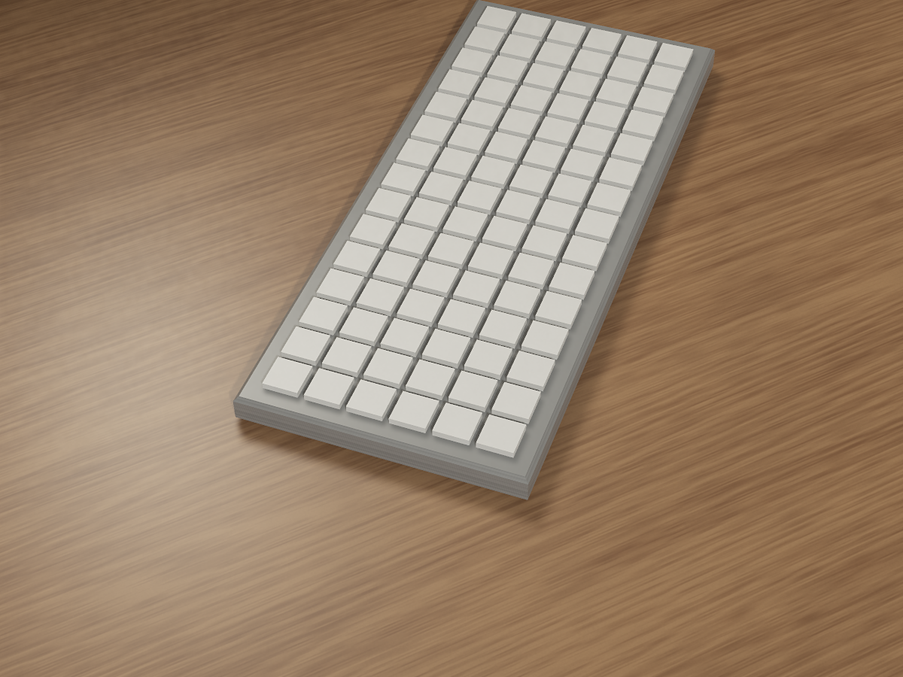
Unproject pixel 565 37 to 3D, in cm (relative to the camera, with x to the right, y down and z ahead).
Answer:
(5.8, -15.4, 86.8)

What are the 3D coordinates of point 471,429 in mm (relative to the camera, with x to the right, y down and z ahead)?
(8, 37, 689)

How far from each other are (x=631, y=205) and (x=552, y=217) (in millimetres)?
39

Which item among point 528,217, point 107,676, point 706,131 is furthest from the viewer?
point 706,131

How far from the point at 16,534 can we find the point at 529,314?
0.233 meters

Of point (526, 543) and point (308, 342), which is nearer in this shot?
point (526, 543)

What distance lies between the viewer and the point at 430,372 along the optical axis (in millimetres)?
710

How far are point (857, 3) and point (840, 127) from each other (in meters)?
0.107

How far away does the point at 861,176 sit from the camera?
0.818m

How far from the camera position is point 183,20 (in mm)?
910

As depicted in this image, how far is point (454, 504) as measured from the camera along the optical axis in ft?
2.244

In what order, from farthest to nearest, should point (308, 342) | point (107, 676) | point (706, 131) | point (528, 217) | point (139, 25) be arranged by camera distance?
point (139, 25)
point (706, 131)
point (528, 217)
point (308, 342)
point (107, 676)

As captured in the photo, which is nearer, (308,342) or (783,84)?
(308,342)

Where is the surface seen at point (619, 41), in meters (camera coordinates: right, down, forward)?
(0.086, -0.153, 0.871)

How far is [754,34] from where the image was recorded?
896mm

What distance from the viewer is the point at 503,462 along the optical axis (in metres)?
0.681

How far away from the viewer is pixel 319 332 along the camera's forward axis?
28.80 inches

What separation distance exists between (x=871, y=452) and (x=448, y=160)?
0.795 ft

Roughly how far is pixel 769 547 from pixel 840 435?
68 millimetres

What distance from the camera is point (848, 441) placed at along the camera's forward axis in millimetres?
704

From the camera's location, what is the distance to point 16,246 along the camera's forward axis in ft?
2.594

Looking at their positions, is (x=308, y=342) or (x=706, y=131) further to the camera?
(x=706, y=131)

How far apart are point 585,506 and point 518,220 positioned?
156 millimetres
